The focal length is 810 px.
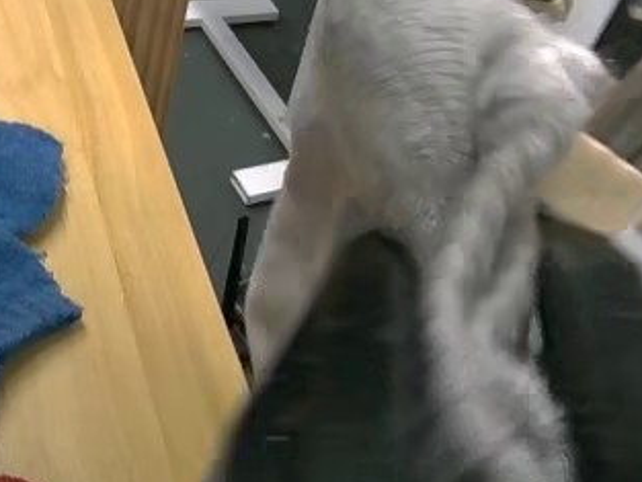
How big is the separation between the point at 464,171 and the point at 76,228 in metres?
0.28

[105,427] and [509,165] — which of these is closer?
[509,165]

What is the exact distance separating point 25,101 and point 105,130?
0.04m

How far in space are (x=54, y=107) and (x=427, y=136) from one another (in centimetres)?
33.8

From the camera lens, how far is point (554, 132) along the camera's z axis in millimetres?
81

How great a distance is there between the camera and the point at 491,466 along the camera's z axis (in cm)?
6.2

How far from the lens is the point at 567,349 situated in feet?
0.21

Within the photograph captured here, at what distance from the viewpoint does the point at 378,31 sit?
9.0cm

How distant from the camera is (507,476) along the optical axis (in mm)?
62

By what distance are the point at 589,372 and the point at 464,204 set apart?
0.02 m

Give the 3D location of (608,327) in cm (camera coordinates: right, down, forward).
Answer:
(2.4, 0.7, 6.6)

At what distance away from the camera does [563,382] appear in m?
0.06

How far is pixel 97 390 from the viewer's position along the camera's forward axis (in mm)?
296

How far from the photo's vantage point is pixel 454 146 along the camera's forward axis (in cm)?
8.1

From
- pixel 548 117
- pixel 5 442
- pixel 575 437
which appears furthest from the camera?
pixel 5 442

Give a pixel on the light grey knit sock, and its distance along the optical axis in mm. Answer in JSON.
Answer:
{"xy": [431, 144], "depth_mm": 81}

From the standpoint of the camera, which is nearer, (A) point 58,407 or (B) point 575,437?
(B) point 575,437

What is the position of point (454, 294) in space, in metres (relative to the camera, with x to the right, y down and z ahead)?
(0.012, 0.005, 0.071)
